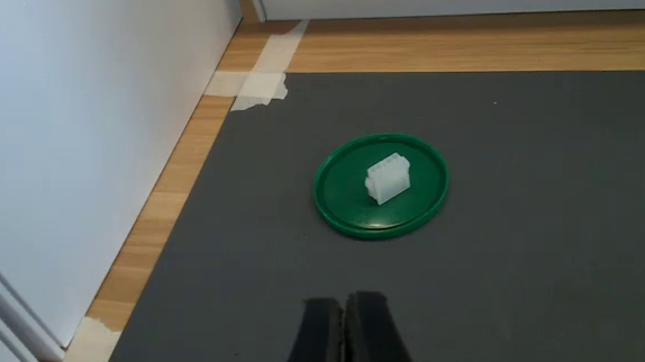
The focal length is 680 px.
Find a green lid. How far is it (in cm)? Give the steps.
Position in the image: (339, 201)
Edges: (314, 187), (448, 187)
Size in pixels = 448 - 314 = 134 px
Actual size ≈ 8.6 cm
Depth = focal length · actual size / size in pixels = 680 · 8.6 / 134 = 43.6 cm
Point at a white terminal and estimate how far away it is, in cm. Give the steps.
Position in the image: (388, 178)
Edges: (367, 190), (409, 166)
Size in pixels = √((409 - 367)² + (190 - 166)²) = 48 px
Actual size ≈ 3.1 cm
Depth = focal length · actual size / size in pixels = 680 · 3.1 / 48 = 43.9 cm
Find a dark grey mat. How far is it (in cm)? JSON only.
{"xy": [536, 262], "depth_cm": 38.4}
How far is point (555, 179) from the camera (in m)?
0.421
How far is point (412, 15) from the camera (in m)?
0.566
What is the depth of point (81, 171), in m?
0.416
